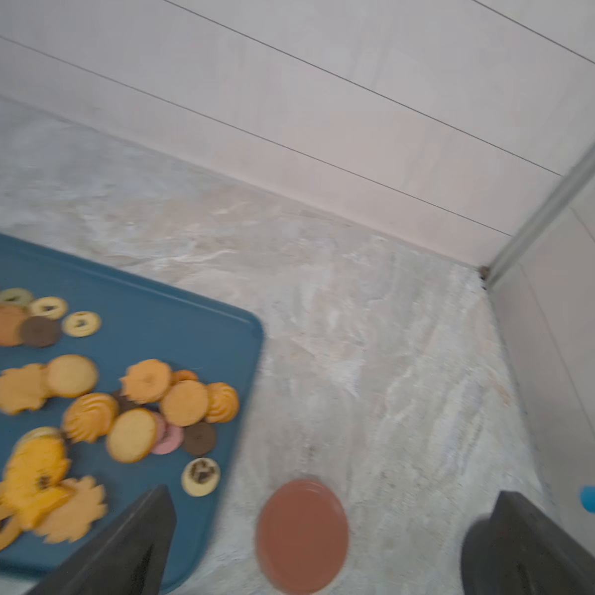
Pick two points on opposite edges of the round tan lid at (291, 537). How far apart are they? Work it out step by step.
True size ≈ 8.4 cm
Opposite edges: (256, 537), (348, 537)
Size in pixels = 348 - 256 = 92 px
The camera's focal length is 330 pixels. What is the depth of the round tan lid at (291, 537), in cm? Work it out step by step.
Depth = focal length × true size / size in pixels = 330 × 8.4 / 92 = 30.1 cm
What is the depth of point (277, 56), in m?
0.482
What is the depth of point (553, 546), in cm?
7.1
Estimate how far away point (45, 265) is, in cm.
38.6
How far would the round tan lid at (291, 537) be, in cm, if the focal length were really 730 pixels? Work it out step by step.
Depth = focal length × true size / size in pixels = 730 × 8.4 / 92 = 66.7 cm
